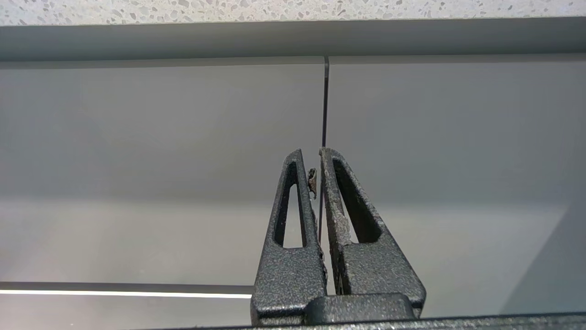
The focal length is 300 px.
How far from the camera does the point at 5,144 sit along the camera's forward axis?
0.274 metres
